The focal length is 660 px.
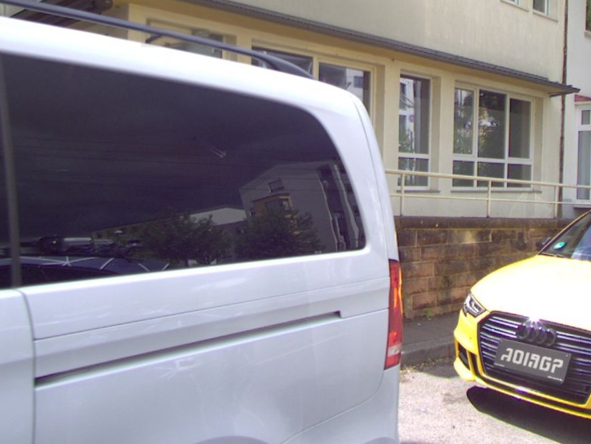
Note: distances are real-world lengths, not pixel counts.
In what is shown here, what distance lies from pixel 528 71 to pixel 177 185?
1203 centimetres

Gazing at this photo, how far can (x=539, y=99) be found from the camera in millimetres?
14509

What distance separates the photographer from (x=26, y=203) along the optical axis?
5.14 ft

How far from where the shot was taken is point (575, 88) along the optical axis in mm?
14084

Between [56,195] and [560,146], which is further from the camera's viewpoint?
[560,146]

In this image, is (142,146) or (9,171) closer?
(9,171)

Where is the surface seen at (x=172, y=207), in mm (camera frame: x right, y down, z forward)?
(-330, -38, 1767)

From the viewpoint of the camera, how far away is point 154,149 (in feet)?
5.73

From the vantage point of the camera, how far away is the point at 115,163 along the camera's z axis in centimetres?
165

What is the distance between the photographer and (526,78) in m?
13.1

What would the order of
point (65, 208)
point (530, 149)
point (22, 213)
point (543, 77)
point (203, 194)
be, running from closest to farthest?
point (22, 213) → point (65, 208) → point (203, 194) → point (543, 77) → point (530, 149)

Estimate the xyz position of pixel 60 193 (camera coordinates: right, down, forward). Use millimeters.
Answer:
(-567, -68, 1599)

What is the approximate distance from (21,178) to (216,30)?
751 millimetres

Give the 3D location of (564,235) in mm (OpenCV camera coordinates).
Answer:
(2251, 101, 5512)

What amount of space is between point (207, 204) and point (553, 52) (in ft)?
46.9

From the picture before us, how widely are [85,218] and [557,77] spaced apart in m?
14.5

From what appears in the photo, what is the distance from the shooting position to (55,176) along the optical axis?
62.7 inches

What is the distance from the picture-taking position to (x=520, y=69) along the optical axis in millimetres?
12394

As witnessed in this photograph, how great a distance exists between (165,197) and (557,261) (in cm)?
385

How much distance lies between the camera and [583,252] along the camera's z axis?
5.07 meters

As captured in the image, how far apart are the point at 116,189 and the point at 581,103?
15925 millimetres

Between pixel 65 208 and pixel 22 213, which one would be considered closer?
pixel 22 213

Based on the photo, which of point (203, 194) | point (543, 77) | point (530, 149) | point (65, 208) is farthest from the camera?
point (530, 149)
